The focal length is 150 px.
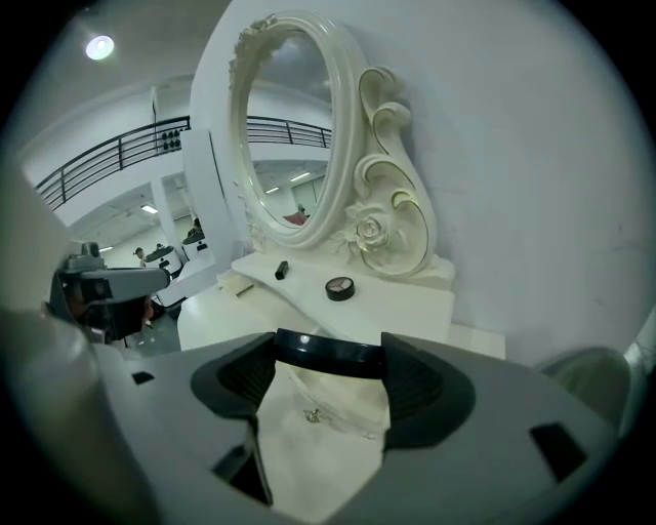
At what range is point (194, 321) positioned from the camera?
40.6 centimetres

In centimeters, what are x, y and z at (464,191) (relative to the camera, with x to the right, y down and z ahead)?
(18.7, -9.4, 16.1)

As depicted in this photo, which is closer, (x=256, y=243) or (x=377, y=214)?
(x=377, y=214)

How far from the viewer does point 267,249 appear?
57.6cm

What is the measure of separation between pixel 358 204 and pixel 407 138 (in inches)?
5.05

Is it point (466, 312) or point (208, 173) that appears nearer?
point (466, 312)

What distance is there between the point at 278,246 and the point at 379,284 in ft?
1.186

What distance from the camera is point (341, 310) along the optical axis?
224 millimetres

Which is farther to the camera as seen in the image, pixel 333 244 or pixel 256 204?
pixel 256 204

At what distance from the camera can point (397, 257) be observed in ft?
0.768

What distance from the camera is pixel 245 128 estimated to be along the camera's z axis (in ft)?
1.400

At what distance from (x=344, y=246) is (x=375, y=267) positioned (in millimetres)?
75

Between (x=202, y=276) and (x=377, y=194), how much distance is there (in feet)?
4.751

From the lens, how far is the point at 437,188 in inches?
7.36

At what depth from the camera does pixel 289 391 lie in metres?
0.186

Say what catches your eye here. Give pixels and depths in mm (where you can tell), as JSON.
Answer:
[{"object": "round compact", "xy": [338, 288], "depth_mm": 246}, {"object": "black round case", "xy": [309, 350], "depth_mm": 76}, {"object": "railed balcony", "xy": [155, 145]}, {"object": "small metal knob", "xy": [310, 415]}]

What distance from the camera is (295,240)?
0.389 m

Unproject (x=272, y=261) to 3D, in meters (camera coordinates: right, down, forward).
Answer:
(-0.187, 0.007, 0.500)
